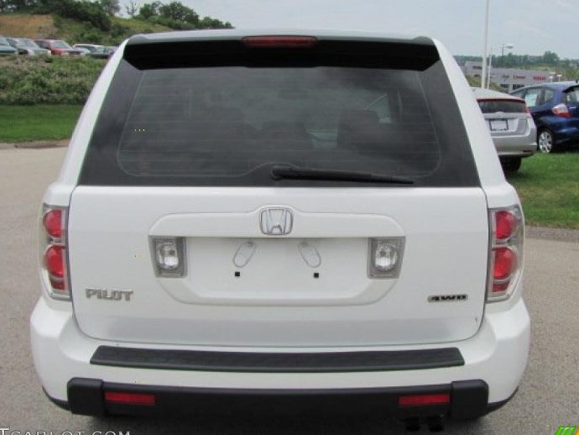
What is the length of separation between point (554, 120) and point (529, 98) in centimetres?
109

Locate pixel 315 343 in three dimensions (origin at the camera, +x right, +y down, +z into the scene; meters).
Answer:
(0.10, 0.48, 2.29)

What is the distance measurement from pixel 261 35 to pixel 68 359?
4.83 ft

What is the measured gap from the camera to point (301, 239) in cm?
223

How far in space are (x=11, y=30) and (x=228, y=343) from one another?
238 feet

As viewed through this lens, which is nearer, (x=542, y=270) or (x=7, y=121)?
(x=542, y=270)

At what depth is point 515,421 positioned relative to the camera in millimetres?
3105

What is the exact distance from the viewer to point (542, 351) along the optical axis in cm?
394

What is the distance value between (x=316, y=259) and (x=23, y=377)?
2.26m

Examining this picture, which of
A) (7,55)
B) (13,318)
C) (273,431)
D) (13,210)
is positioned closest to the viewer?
(273,431)

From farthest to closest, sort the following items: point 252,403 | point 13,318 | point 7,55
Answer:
1. point 7,55
2. point 13,318
3. point 252,403

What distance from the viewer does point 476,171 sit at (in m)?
2.30

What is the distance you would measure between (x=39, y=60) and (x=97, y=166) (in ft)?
97.6

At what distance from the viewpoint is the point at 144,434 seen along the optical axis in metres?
3.03

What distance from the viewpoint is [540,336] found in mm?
4178

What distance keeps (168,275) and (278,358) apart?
515mm

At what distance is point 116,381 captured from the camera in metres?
2.24

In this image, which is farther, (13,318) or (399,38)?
(13,318)

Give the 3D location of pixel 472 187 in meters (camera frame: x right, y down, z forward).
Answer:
(0.70, -0.11, 2.28)

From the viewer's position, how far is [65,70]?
27.3 metres

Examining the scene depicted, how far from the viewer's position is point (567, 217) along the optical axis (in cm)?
781

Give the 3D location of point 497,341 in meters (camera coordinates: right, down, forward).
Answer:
(0.80, 0.48, 2.29)

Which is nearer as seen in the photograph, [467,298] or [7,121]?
[467,298]
